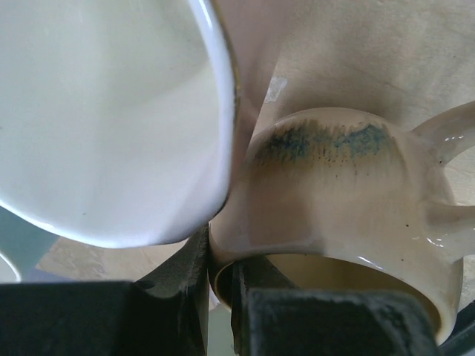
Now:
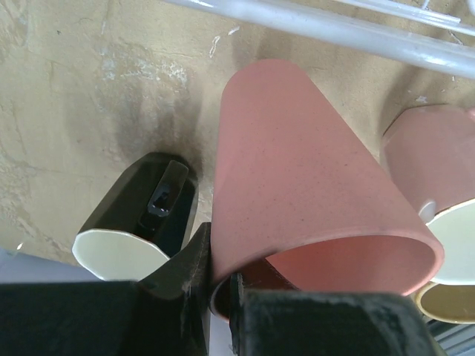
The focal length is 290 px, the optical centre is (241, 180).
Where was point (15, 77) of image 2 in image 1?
out of view
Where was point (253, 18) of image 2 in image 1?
moved
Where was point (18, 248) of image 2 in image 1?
out of view
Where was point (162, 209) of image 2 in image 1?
out of view
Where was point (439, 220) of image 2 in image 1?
out of view
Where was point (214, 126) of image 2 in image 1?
out of view
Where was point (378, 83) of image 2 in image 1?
out of view
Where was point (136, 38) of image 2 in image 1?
out of view
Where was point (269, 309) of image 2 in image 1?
on the gripper
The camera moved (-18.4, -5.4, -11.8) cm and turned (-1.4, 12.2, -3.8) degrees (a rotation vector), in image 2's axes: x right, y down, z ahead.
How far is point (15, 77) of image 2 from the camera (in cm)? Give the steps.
Match in image 1: out of view, so can't triangulate
Depth by eye ≈ 25.6 cm
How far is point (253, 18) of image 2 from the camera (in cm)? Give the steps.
Match in image 1: it moved, so can't triangulate
Depth by eye ≈ 7.2 cm
